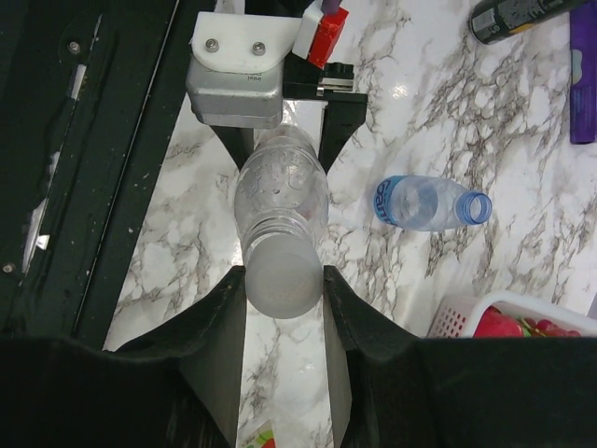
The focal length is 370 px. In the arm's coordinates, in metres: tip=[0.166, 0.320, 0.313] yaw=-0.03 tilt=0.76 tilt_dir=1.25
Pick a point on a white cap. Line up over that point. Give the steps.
White cap: at (284, 285)
Going straight down, the gripper lands at: (286, 274)
Gap right in the picture ≈ -0.003 m
Gap up in the picture ≈ -0.002 m
Picture right, in the arm's axes = (cos(yaw), sin(yaw)) = (cos(-0.03), sin(-0.03)) = (1.000, -0.030)
Picture up, in the arm's axes = (-sin(yaw), cos(yaw)) = (0.030, 1.000)
Move = gap right × picture right + gap up × picture up = -0.003 × (1.000, -0.030) + (-0.002) × (0.030, 1.000) = (-0.003, -0.002) m
Target = tip + move = (0.166, 0.320) + (-0.003, -0.002) = (0.163, 0.318) m
Length of the move = √((-0.003)² + (-0.002)²) = 0.004 m
Lined up to begin with (within 0.02 m)? 0.004 < 0.02, so yes
